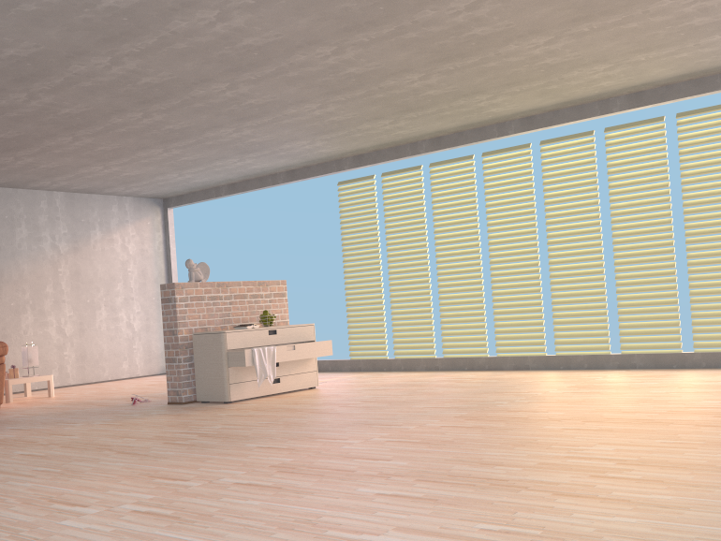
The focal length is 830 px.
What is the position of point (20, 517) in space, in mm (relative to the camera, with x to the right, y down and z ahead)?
(-1318, 955, 3127)

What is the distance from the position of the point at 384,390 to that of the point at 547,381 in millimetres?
1368

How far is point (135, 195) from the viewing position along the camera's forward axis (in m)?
11.1

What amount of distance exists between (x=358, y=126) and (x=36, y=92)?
3.10 m

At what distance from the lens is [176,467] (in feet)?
13.1

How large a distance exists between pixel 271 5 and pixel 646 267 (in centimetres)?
441

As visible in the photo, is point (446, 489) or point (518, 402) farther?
point (518, 402)

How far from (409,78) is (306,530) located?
4512 millimetres

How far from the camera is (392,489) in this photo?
127 inches

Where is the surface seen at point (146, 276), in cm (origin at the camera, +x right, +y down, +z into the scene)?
(-295, 8, 1134)

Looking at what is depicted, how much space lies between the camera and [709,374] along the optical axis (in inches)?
263

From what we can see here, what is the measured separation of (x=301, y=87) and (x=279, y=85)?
0.19 metres

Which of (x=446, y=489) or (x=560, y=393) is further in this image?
(x=560, y=393)

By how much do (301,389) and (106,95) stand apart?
3.15 meters

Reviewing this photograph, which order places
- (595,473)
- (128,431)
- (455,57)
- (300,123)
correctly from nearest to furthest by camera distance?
(595,473) → (128,431) → (455,57) → (300,123)

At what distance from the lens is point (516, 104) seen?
302 inches

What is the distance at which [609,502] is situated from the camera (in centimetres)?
282

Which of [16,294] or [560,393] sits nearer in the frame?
[560,393]

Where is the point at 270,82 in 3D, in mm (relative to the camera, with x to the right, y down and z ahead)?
(-685, -1418, 6315)

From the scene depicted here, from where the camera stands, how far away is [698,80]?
286 inches

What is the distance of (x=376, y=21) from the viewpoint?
204 inches

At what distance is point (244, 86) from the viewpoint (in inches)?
250

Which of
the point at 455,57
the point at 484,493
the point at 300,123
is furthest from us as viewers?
the point at 300,123
